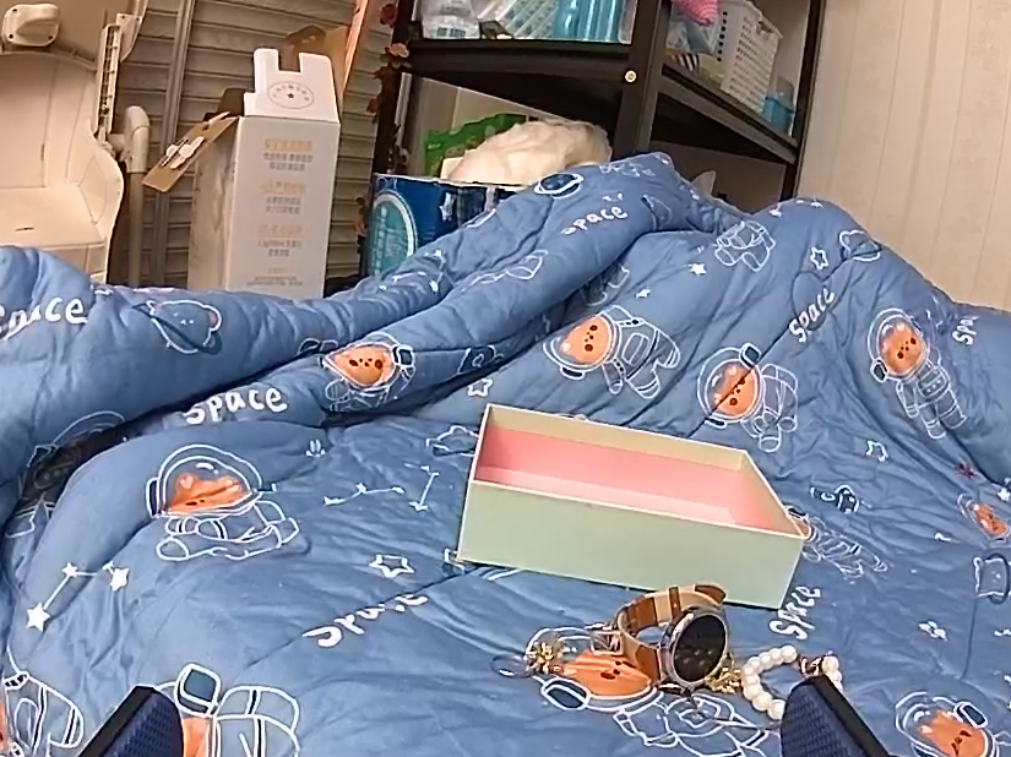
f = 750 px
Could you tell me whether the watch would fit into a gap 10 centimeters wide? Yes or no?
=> Yes.
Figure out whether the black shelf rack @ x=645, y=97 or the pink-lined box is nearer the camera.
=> The pink-lined box.
